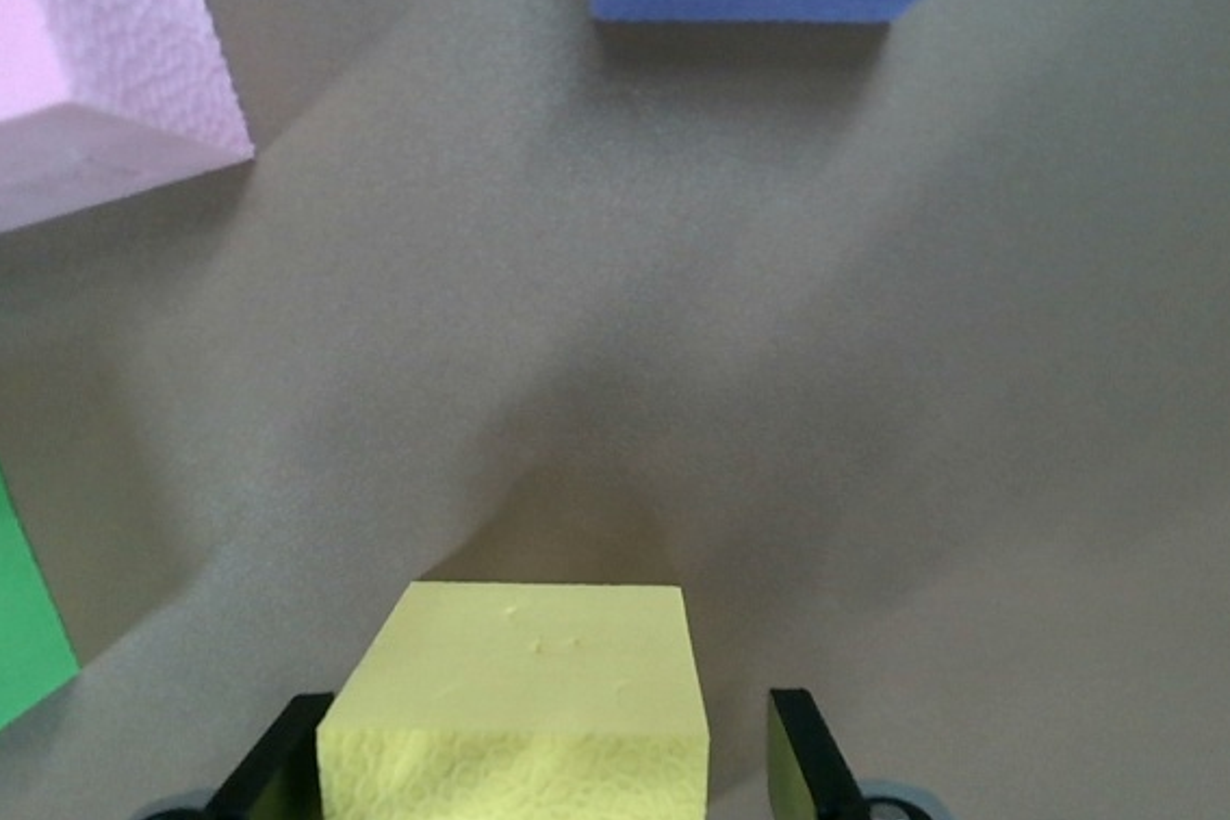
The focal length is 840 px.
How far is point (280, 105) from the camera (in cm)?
16.9
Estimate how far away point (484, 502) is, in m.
0.182
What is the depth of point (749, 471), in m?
0.180
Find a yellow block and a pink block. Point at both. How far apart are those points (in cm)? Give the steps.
Yellow block: at (513, 742), depth ≈ 12.3 cm
Pink block: at (70, 85), depth ≈ 11.4 cm
Offset in the image plane ≈ 11.1 cm
Depth offset = 12.3 − 11.4 = 0.9 cm
Distance = √(offset in the image plane² + depth offset²) = √(11.1² + 0.9²) = 11.1 cm
